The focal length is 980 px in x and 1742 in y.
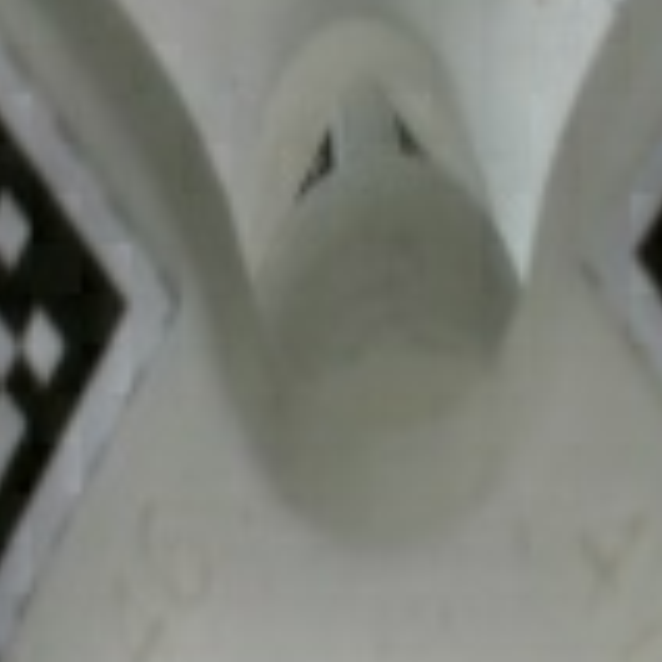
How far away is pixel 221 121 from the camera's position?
0.602ft

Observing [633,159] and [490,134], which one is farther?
[490,134]

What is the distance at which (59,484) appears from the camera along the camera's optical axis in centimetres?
6.4

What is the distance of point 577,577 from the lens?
0.221 ft

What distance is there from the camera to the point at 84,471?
64mm

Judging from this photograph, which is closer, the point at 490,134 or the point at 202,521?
the point at 202,521

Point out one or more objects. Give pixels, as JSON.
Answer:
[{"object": "cross", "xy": [359, 209]}]

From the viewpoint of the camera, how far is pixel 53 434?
63 mm

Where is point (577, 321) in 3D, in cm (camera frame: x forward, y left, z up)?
(6.2, -1.6, 0.0)

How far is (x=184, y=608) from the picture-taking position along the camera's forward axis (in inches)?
2.64

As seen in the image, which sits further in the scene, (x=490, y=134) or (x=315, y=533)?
(x=490, y=134)

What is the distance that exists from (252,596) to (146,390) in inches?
0.43

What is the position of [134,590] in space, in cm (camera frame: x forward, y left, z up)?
(6.6, 1.3, -1.0)

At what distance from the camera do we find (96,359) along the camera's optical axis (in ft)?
0.205

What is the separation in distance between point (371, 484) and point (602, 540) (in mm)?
16

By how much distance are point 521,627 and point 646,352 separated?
13mm

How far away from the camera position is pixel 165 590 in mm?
67
